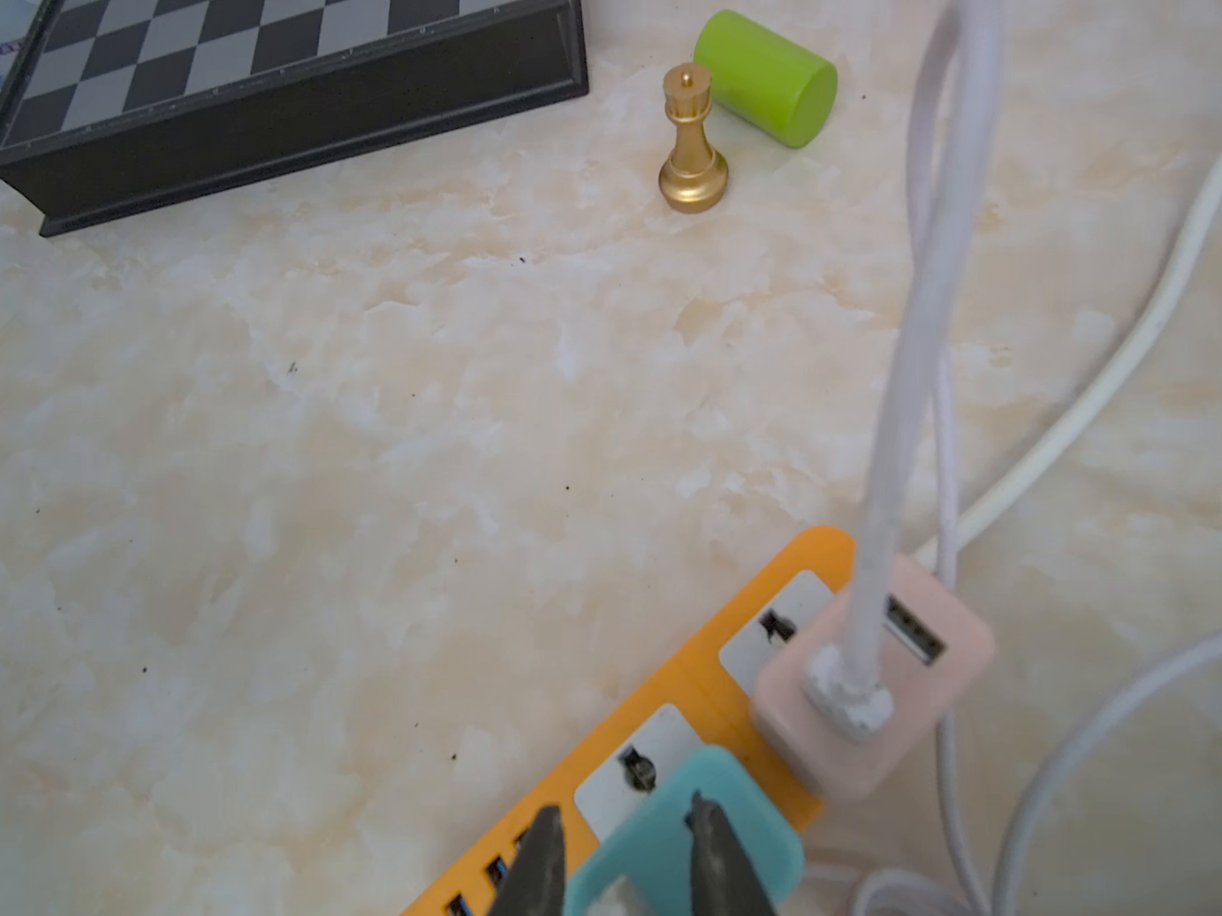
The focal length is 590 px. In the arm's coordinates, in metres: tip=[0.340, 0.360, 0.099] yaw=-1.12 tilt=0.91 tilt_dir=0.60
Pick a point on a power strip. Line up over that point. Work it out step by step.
Power strip: at (685, 712)
Going straight down, the gripper lands at: (635, 845)
Gap right in the image ≈ 0.004 m
Gap up in the image ≈ 0.025 m
Image right, in the arm's axes = (cos(yaw), sin(yaw)) = (cos(-1.12), sin(-1.12)) = (0.436, -0.900)
Image up, in the arm's axes = (-sin(yaw), cos(yaw)) = (0.900, 0.436)
Move = gap right × image right + gap up × image up = 0.004 × (0.436, -0.900) + 0.025 × (0.900, 0.436) = (0.024, 0.007) m
Target = tip + move = (0.340, 0.360) + (0.024, 0.007) = (0.364, 0.367) m
Length of the move = √(0.024² + 0.007²) = 0.025 m
Lined up already (within 0.02 m)? 0.025 ≥ 0.02, so no
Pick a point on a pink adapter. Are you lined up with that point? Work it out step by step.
Pink adapter: at (938, 646)
Going straight down, the gripper lands at: (635, 845)
Gap right in the image ≈ 0.053 m
Gap up in the image ≈ 0.030 m
Image right, in the arm's axes = (cos(yaw), sin(yaw)) = (cos(-1.12), sin(-1.12)) = (0.436, -0.900)
Image up, in the arm's axes = (-sin(yaw), cos(yaw)) = (0.900, 0.436)
Move = gap right × image right + gap up × image up = 0.053 × (0.436, -0.900) + 0.030 × (0.900, 0.436) = (0.050, -0.035) m
Target = tip + move = (0.340, 0.360) + (0.050, -0.035) = (0.390, 0.325) m
Length of the move = √(0.050² + (-0.035)²) = 0.061 m
Lined up (within 0.02 m)? 0.061 ≥ 0.02, so no
